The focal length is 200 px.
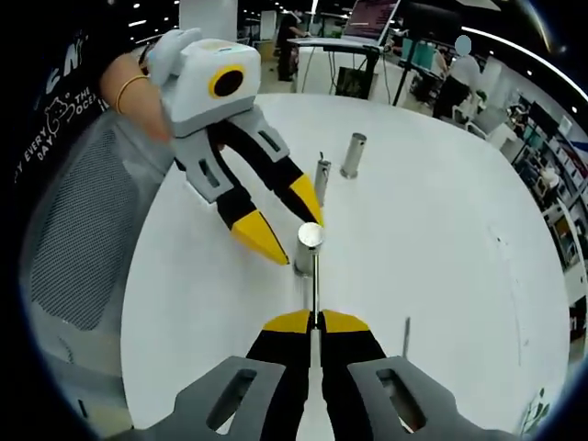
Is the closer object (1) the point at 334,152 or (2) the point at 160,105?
(2) the point at 160,105

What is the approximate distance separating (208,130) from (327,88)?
1.878 meters

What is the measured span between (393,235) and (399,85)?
1.835m

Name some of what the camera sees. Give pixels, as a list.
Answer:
- thin wire cotter pin (315,280)

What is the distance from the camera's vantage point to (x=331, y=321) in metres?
0.095

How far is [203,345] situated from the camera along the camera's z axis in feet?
0.448

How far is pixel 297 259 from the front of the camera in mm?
173

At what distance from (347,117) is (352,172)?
215 millimetres

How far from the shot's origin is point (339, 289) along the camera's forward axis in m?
0.180

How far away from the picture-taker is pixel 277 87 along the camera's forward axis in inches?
95.59

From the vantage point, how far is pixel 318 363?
0.140 m

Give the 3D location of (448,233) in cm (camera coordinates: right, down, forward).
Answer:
(20.7, 1.4, 22.8)

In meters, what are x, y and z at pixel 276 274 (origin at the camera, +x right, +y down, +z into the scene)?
(-0.030, 0.049, 0.185)

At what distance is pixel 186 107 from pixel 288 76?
3686 millimetres

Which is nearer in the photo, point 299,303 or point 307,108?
point 299,303

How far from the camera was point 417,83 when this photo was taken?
2500 millimetres

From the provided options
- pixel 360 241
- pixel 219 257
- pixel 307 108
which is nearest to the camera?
pixel 219 257

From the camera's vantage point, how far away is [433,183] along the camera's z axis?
286 mm
